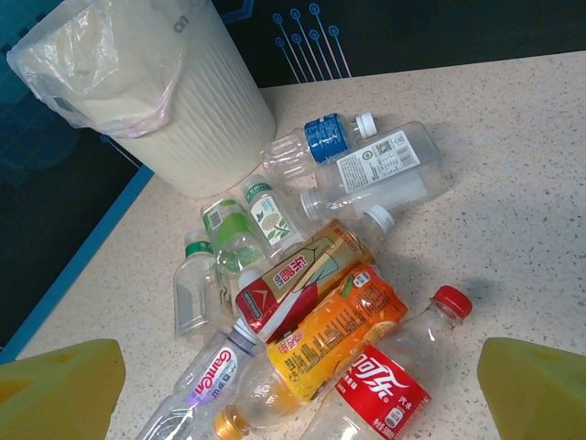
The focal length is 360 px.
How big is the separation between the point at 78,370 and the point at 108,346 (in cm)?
1.2

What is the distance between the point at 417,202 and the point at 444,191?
0.109 ft

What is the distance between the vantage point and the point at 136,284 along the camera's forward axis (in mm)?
558

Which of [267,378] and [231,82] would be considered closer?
[267,378]

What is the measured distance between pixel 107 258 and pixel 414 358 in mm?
561

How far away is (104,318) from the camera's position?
1.794 feet

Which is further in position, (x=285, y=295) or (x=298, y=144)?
(x=298, y=144)

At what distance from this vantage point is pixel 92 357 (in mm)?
80

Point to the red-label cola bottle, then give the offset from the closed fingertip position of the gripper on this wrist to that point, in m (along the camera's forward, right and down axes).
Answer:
(389,390), offset (0.166, 0.068, 0.086)

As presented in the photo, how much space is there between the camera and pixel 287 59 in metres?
0.647

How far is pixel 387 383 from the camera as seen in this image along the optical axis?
0.260 metres

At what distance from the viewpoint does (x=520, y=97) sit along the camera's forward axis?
42.9cm

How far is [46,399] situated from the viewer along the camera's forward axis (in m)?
0.065

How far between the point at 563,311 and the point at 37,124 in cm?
81.2

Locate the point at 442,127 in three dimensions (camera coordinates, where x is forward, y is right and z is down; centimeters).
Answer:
(45.8, 19.1, -12.3)

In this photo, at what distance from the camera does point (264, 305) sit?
0.345 m

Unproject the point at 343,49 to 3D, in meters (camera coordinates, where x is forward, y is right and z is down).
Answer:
(0.578, 0.080, -0.282)

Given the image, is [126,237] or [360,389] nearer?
[360,389]
